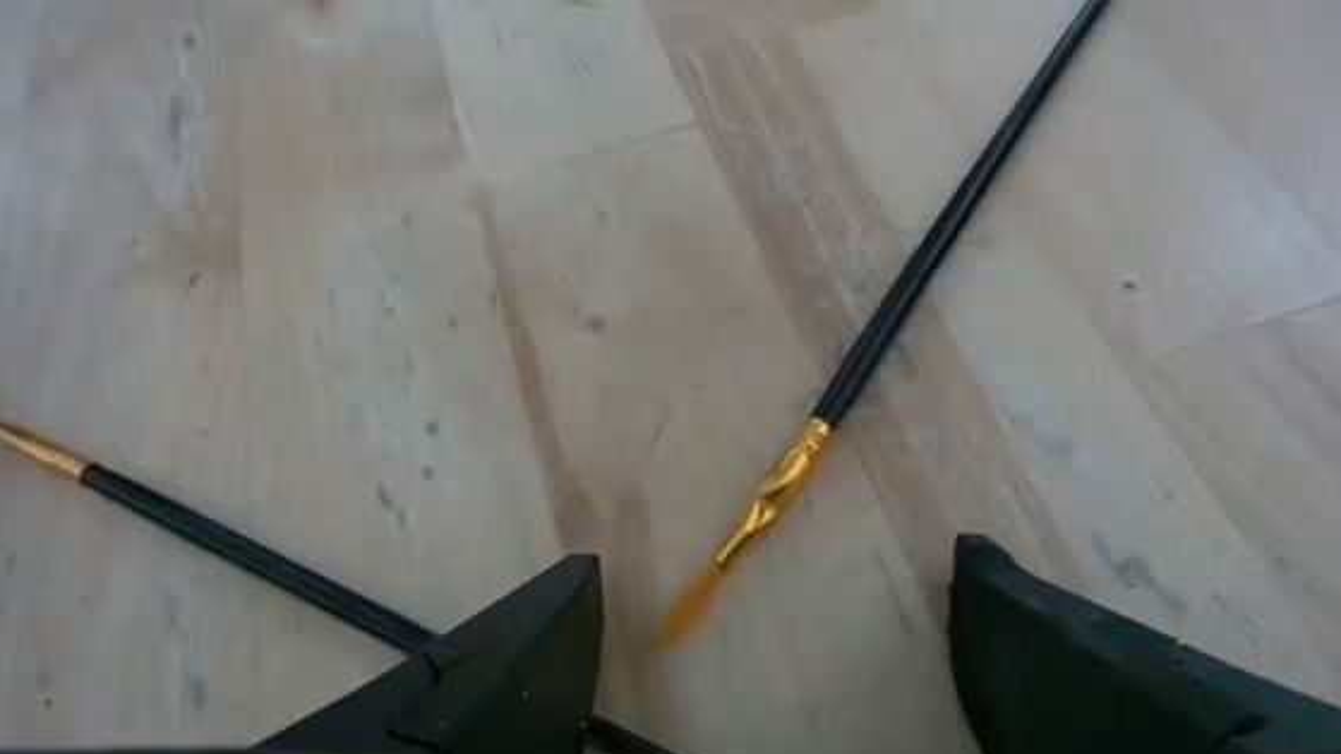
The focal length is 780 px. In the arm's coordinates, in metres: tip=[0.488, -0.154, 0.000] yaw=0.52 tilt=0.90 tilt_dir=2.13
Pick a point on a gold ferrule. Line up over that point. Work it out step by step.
Gold ferrule: at (790, 476)
Going straight down, the gripper lands at: (766, 580)
Gap right in the picture ≈ 0.004 m
Gap up in the picture ≈ 0.016 m
Picture right, in the arm's axes = (cos(yaw), sin(yaw)) = (cos(0.52), sin(0.52)) = (0.868, 0.497)
Picture up, in the arm's axes = (-sin(yaw), cos(yaw)) = (-0.497, 0.868)
Move = gap right × picture right + gap up × picture up = 0.004 × (0.868, 0.497) + 0.016 × (-0.497, 0.868) = (-0.004, 0.016) m
Goal = tip + move = (0.488, -0.154) + (-0.004, 0.016) = (0.484, -0.138) m
Length of the move = √((-0.004)² + 0.016²) = 0.016 m
Lined up already (within 0.02 m)? 0.016 < 0.02, so yes
